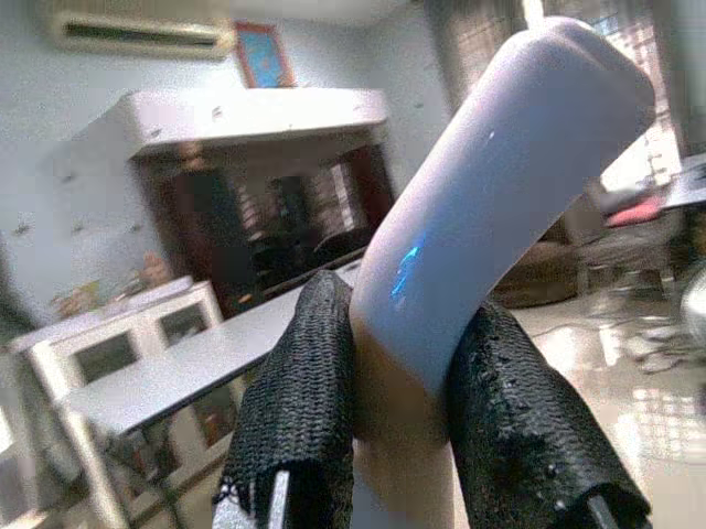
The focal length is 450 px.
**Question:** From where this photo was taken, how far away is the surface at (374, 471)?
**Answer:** The camera is 85 mm from the surface at (374, 471).

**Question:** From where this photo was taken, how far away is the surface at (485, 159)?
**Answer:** The camera is 69 mm from the surface at (485, 159).

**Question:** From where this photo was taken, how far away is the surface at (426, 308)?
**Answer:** The camera is 72 mm from the surface at (426, 308).

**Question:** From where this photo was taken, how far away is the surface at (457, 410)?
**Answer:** The camera is 69 mm from the surface at (457, 410).

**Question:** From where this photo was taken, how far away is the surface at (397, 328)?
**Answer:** The camera is 74 mm from the surface at (397, 328).

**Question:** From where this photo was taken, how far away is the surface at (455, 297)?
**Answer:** The camera is 72 mm from the surface at (455, 297).

